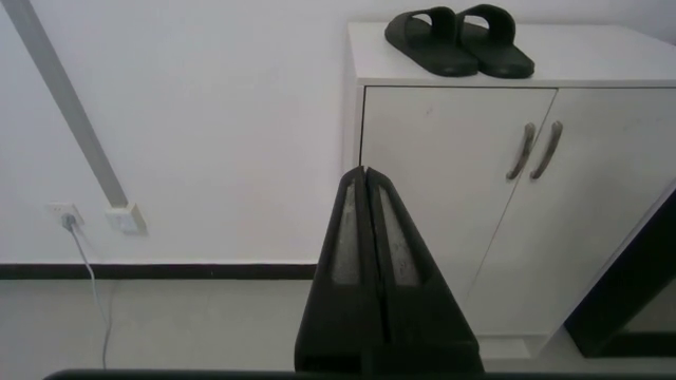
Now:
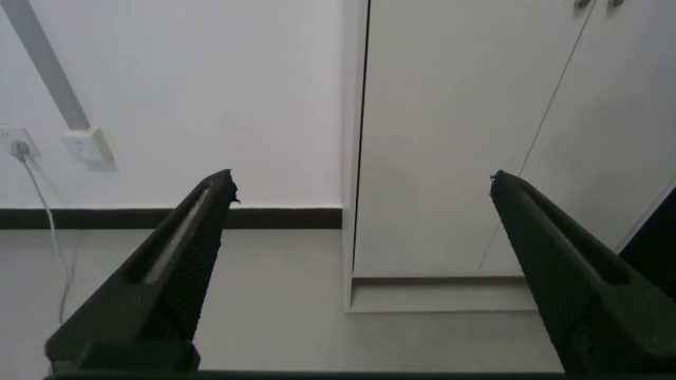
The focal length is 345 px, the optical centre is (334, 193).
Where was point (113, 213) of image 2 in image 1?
[143, 266]
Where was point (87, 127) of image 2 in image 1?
[125, 204]
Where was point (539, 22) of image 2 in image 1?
[482, 188]
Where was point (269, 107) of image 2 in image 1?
[279, 190]
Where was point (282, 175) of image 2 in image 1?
[288, 237]
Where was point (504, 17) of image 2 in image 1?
[457, 186]
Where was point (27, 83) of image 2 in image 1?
[79, 175]
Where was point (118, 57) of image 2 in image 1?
[155, 157]
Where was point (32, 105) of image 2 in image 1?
[81, 190]
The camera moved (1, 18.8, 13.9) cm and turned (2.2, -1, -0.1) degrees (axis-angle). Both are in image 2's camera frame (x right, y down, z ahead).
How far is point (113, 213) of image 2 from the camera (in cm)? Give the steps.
Same point in image 1: (143, 266)
Lens distortion: small
Corrected for the turn = (143, 266) rotated by (-2.2, 1, 0.1) degrees = (149, 279)
Parallax in y = 279 − 213 = 66 px
Pixels from centre = 279 − 193 = 86 px
Depth = (focal length × move down − pixels from centre × move ahead) / parallax = (345 × 18.8 − 86 × 13.9) / 66 = (6486 − 1195.4) / 66 = 5290.6 / 66 = 80.2 cm
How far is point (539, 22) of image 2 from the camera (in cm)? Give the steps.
Same point in image 1: (482, 188)
Lens distortion: small
Corrected for the turn = (482, 188) rotated by (-2.2, 1, 0.1) degrees = (489, 202)
Parallax in y = 202 − 22 = 180 px
Pixels from centre = 202 − 193 = 9 px
Depth = (focal length × move down − pixels from centre × move ahead) / parallax = (345 × 18.8 − 9 × 13.9) / 180 = (6486 − 125.1) / 180 = 6360.9 / 180 = 35.3 cm
